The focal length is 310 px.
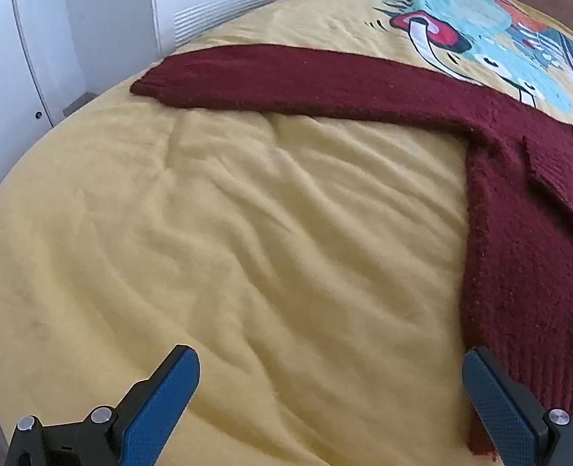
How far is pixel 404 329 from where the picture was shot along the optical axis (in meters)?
0.18

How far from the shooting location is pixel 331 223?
225 mm

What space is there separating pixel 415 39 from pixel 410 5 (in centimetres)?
31.7

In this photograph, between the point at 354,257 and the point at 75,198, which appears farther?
the point at 75,198

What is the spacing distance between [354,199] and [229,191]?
0.10 metres

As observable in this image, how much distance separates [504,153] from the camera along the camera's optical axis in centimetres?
24.9

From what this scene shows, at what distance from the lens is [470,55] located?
1.475 ft

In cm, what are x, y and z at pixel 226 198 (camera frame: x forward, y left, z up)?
(24.0, 4.7, 2.7)

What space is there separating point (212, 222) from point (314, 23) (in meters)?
0.44

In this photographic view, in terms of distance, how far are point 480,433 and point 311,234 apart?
0.18 meters

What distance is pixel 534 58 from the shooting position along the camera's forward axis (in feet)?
1.97

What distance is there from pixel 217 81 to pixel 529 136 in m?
0.39

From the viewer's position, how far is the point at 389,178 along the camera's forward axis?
248mm

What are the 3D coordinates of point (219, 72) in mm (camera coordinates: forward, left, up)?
(335, 85, 193)

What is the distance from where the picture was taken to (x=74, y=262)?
0.21 meters

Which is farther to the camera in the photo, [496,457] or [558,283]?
[558,283]

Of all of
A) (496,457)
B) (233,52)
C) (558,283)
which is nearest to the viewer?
(496,457)

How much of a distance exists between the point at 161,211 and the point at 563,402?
348 millimetres

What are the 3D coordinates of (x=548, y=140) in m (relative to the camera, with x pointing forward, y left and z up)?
(0.292, -0.338, 0.132)

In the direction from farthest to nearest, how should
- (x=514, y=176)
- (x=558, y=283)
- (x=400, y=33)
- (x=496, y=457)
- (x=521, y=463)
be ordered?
(x=400, y=33)
(x=514, y=176)
(x=558, y=283)
(x=496, y=457)
(x=521, y=463)

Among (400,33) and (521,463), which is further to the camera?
(400,33)

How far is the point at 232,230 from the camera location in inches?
8.84

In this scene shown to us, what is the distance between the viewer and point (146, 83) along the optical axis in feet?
1.12
